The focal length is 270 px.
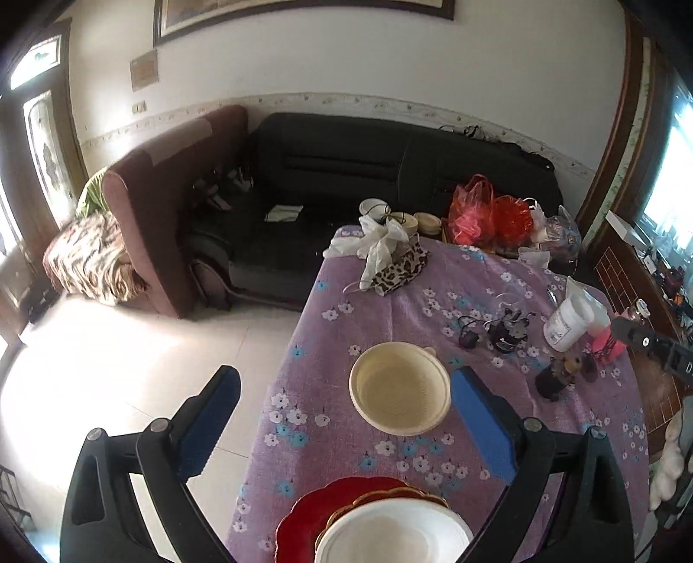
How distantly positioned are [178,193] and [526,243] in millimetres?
1666

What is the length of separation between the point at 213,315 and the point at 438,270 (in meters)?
1.237

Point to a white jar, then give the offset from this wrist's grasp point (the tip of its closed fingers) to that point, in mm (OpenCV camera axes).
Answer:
(568, 323), offset (450, 29, 268)

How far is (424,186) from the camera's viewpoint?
4.108ft

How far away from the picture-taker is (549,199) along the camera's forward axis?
1137 millimetres

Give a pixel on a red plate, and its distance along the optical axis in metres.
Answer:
[312, 511], 0.229 metres

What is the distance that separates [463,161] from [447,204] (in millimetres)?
257

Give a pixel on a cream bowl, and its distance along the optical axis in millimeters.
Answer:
[401,388], 386 millimeters

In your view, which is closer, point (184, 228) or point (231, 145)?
point (184, 228)

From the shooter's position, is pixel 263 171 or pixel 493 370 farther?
pixel 263 171

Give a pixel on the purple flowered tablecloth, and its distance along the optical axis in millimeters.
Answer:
(390, 303), 503 millimeters

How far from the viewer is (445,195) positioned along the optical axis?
124.8cm

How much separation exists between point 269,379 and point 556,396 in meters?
1.108

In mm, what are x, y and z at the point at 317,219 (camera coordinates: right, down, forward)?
(-144, -363, 1302)

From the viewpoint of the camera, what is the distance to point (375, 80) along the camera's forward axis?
1.140 meters

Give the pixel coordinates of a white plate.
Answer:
(396,535)

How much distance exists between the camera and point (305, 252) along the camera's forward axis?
44.42 inches

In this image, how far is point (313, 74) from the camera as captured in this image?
1.143 m

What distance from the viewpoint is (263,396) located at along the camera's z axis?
42.75 inches

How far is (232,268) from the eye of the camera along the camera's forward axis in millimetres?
1111

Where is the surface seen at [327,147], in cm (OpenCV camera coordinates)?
(-9.8, -76.1, 125.2)

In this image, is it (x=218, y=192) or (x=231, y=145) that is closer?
(x=218, y=192)
